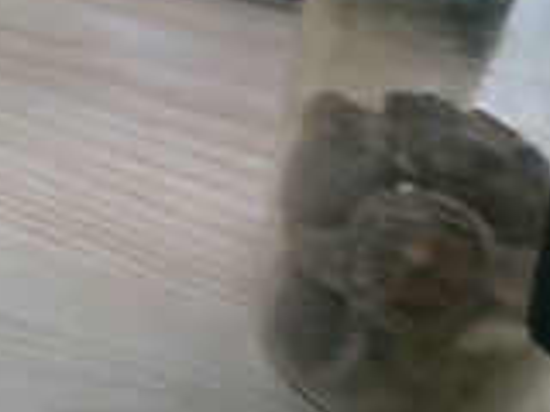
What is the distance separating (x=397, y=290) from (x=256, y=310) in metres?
0.046

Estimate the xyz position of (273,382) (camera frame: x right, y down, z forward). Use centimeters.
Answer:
(-0.1, 3.7, 16.4)

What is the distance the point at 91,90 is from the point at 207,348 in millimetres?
100

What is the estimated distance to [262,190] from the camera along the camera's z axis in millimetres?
206

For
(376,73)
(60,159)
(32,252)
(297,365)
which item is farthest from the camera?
(60,159)

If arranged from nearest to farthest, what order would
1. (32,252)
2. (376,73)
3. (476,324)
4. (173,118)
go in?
(376,73)
(476,324)
(32,252)
(173,118)

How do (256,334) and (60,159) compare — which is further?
(60,159)

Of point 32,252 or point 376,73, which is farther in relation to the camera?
point 32,252

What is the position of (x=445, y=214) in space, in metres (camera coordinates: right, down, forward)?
(0.025, 0.001, 0.123)

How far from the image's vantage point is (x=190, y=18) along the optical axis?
0.266m

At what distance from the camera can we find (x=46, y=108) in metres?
0.219

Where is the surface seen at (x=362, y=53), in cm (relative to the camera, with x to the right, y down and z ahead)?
(1.2, -2.3, 11.3)

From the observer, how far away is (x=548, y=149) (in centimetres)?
11.5

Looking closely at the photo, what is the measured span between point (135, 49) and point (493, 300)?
156 mm

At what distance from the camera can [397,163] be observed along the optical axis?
0.120m

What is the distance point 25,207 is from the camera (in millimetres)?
188

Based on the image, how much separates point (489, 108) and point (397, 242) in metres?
0.028

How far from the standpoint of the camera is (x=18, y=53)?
238 mm

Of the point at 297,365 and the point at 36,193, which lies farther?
the point at 36,193

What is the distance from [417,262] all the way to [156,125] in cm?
11.2

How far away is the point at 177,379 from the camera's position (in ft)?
0.526

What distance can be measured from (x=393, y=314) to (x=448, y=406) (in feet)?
0.085

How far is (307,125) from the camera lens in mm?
129
